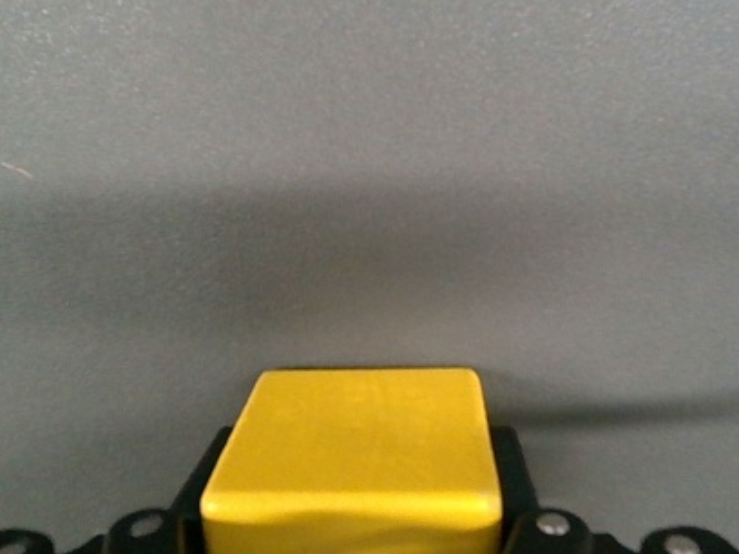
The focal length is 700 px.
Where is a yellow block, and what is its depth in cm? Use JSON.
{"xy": [354, 487], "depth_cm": 11.7}
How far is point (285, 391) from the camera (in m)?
0.147
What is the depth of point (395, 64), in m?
0.143
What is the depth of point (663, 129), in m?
0.145
